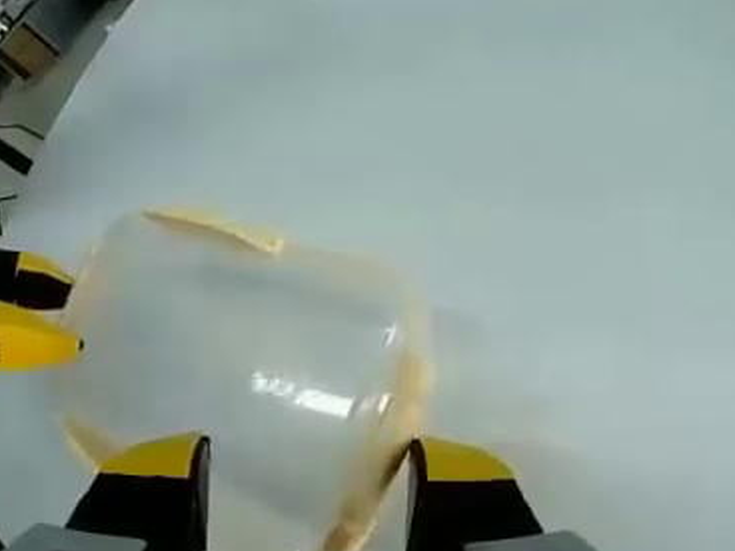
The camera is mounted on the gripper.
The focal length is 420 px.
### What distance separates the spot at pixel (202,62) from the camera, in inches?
~13.7in.

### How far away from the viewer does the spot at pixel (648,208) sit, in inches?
~6.5in.

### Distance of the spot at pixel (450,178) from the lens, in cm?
~20.9cm.

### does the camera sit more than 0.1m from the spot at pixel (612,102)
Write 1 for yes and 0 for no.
1

